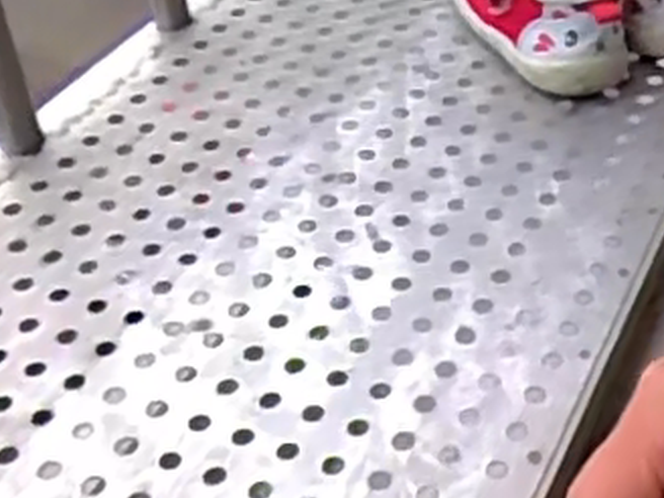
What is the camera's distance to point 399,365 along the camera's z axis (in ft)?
1.439

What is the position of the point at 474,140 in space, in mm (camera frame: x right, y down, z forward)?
(66, -50, 542)

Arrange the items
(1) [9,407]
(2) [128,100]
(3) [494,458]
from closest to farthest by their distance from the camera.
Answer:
(3) [494,458] → (1) [9,407] → (2) [128,100]

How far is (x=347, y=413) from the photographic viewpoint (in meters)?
0.423

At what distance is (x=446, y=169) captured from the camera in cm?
52.7

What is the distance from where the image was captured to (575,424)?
41.0cm

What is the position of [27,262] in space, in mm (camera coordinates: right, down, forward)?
(-121, 4, 508)

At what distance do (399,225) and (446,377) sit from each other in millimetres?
89

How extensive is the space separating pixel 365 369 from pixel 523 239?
0.305 feet

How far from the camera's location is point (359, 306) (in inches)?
18.28

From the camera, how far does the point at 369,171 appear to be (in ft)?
1.738

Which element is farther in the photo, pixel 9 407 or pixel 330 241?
pixel 330 241

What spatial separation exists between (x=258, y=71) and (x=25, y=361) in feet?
0.681

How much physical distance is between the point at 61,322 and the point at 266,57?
0.198 m

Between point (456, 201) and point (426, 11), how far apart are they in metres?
0.179

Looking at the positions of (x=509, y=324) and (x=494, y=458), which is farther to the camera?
(x=509, y=324)

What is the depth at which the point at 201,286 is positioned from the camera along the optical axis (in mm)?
483

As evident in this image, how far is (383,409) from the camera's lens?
1.387 ft

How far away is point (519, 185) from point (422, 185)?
43mm

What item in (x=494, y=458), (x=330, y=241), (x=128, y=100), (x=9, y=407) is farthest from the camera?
(x=128, y=100)

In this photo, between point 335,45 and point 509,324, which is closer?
point 509,324

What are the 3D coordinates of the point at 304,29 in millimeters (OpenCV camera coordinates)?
(-14, -118, 633)

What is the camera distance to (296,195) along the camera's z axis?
52.1 cm
